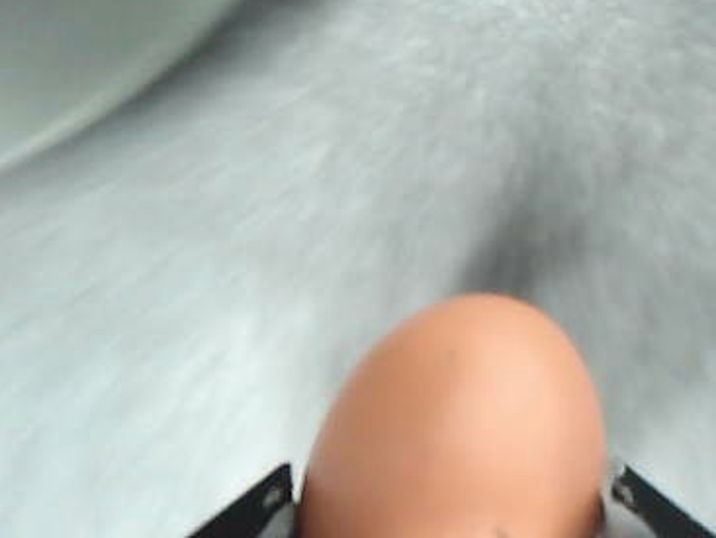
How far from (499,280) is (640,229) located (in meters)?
0.03

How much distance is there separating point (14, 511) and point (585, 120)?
0.14 m

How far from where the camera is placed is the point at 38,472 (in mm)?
189

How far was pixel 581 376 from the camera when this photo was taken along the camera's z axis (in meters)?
0.12

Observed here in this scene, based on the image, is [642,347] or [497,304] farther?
[642,347]

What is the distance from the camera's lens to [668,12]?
15.8cm

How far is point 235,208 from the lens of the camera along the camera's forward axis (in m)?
0.18

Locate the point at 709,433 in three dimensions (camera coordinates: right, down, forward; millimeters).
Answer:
(66, 31, 160)

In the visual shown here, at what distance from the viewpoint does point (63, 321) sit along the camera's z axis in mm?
186

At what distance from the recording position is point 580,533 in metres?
0.11

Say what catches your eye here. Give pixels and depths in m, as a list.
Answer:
- reddish-brown egg [454,495]: 0.104 m

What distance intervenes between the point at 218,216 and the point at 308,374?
0.04 meters

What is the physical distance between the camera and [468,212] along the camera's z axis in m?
0.17

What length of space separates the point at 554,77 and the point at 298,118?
4.9 centimetres

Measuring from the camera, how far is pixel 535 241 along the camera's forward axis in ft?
0.54

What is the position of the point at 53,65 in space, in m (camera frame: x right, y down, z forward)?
(-0.046, -0.031, 0.142)

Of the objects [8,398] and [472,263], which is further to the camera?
[8,398]
